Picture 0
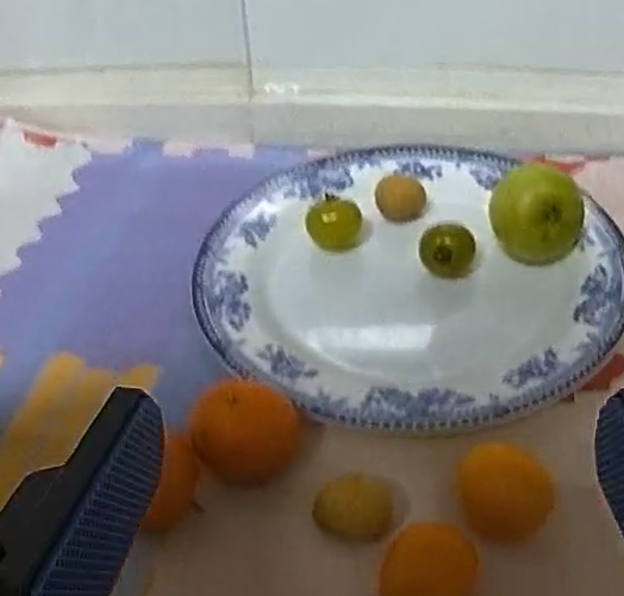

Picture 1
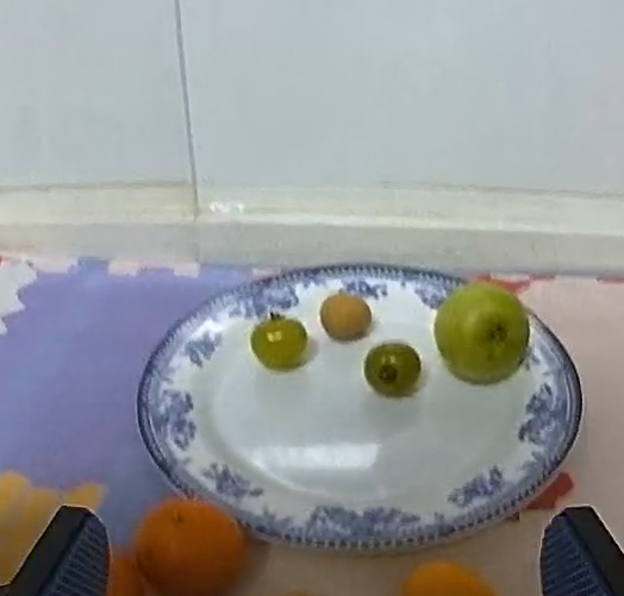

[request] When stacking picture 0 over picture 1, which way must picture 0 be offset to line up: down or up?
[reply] Down.
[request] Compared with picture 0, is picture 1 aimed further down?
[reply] No.
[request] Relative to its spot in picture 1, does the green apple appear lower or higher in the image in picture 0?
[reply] Higher.
